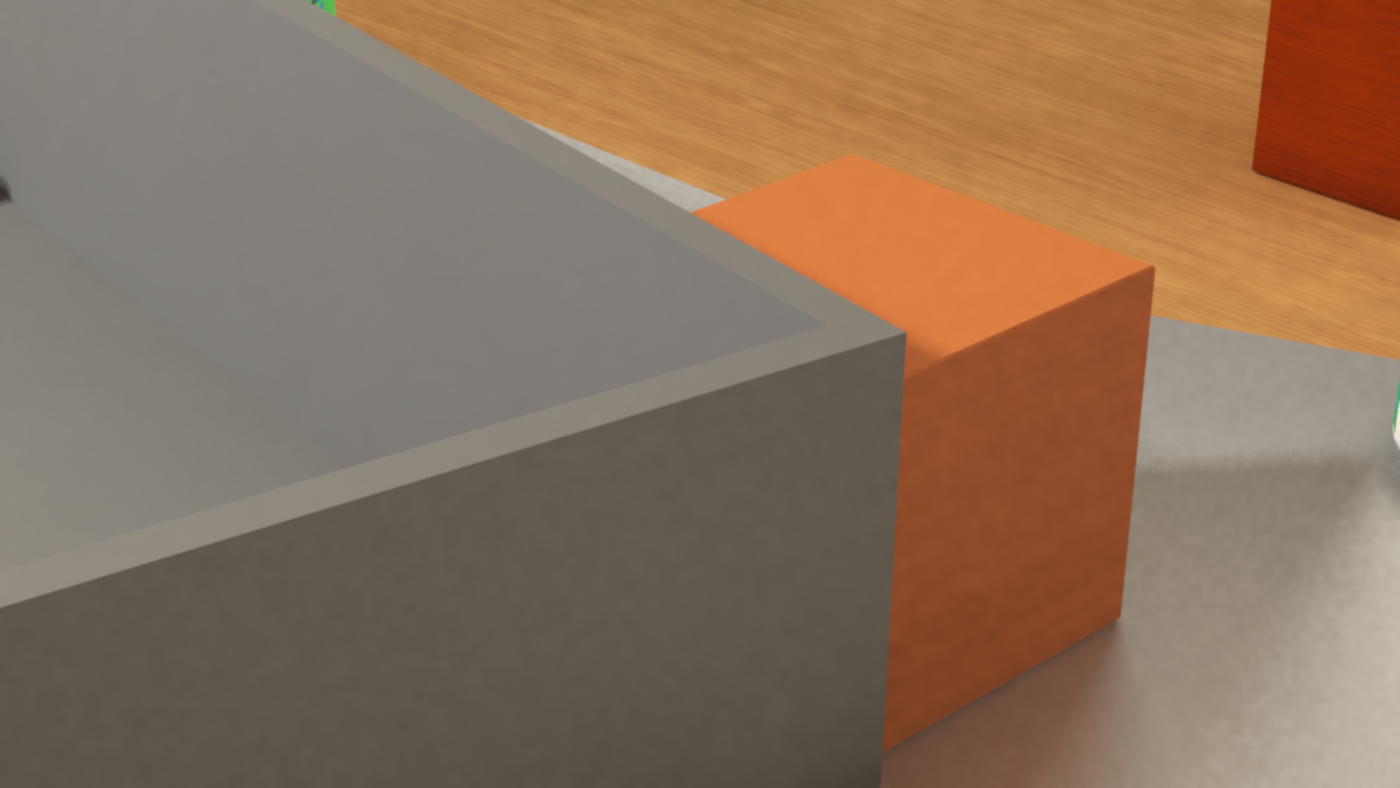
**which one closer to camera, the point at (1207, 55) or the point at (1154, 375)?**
the point at (1154, 375)

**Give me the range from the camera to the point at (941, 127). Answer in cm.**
233.4 cm

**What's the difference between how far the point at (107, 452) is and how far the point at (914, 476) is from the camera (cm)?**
8.6 cm

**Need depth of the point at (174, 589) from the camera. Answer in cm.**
28.3 cm

